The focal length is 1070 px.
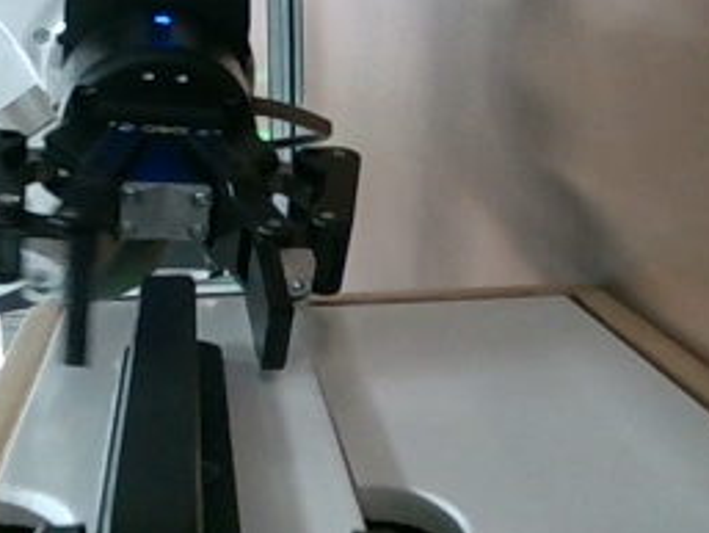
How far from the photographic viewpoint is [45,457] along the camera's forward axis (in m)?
0.236

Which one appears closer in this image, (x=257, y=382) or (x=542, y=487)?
(x=542, y=487)

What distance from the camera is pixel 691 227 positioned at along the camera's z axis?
1.058ft

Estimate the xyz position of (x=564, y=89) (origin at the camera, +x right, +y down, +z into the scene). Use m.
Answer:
(0.082, -0.070, 0.421)

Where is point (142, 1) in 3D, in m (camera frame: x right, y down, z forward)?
(-0.069, -0.086, 0.339)

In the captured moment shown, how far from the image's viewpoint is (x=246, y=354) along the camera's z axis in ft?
0.993

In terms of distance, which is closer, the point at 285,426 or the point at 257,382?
the point at 285,426

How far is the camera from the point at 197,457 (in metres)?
0.185

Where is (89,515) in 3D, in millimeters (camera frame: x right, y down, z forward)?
(-53, 49, 212)

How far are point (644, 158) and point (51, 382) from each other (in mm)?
200

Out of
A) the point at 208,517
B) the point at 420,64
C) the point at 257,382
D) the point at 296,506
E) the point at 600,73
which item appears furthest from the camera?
the point at 420,64

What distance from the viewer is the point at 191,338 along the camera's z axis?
0.761 ft

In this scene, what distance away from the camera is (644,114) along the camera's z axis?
350 mm

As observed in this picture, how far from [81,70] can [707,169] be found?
0.630 ft

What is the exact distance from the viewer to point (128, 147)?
0.331 meters

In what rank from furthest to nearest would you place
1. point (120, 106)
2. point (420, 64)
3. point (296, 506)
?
point (420, 64), point (120, 106), point (296, 506)

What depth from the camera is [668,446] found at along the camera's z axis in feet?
0.850

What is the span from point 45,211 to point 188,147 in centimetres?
5.1

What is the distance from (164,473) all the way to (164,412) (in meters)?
0.021

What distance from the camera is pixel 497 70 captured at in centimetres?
50.8

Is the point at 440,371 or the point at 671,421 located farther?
the point at 440,371

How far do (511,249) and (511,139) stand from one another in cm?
5.2

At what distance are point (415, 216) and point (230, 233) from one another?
0.384 m
